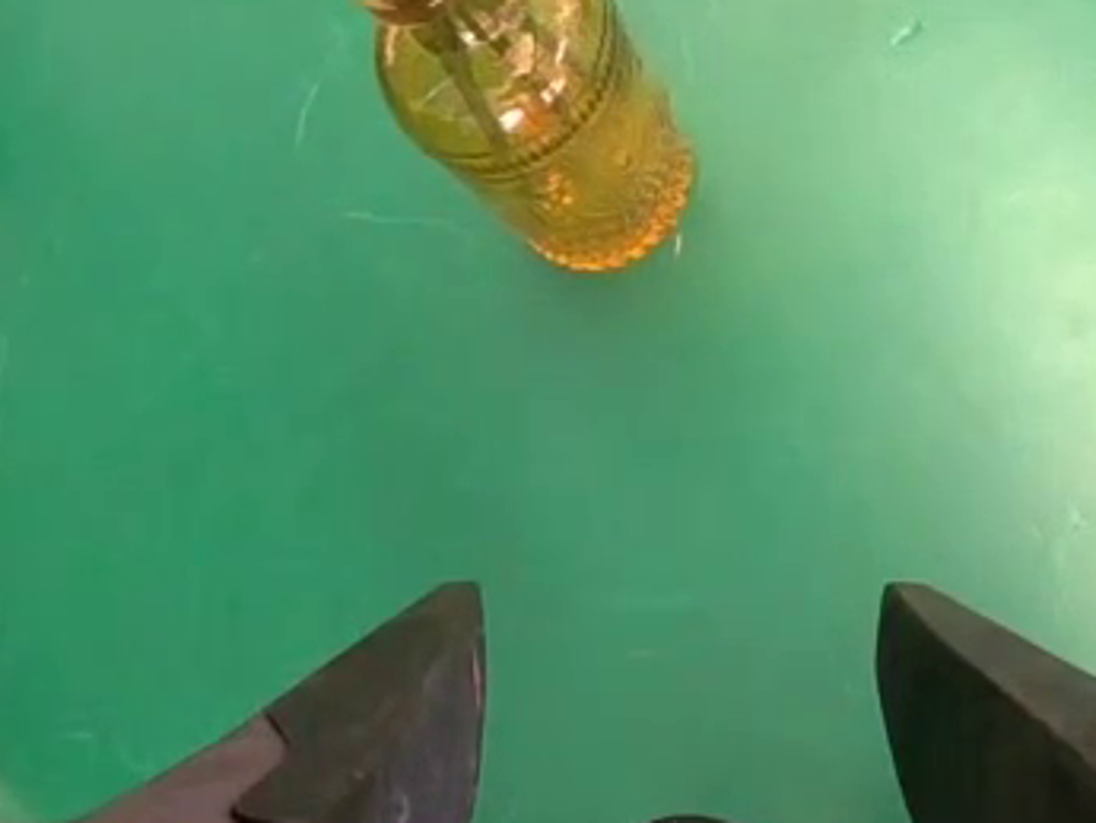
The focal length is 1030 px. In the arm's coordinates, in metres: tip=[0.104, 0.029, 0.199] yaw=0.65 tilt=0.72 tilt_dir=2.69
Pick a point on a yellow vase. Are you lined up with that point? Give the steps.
Yellow vase: pixel (522, 87)
Spot straight below the gripper: (894, 695)
Offset right in the image ~ -0.055 m
Offset up in the image ~ 0.126 m
Image right, in the arm's axes = (cos(yaw), sin(yaw)) = (cos(0.65), sin(0.65)) = (0.796, 0.605)
Image up, in the arm's axes = (-sin(yaw), cos(yaw)) = (-0.605, 0.796)
Move = offset right * image right + offset up * image up = -0.055 * (0.796, 0.605) + 0.126 * (-0.605, 0.796) = (-0.120, 0.067) m
Goal = tip + move = (0.104, 0.029) + (-0.120, 0.067) = (-0.016, 0.096) m
Length of the move = sqrt((-0.120)**2 + 0.067**2) = 0.137 m
Lined up (within 0.02 m)? 0.137 >= 0.02, so no
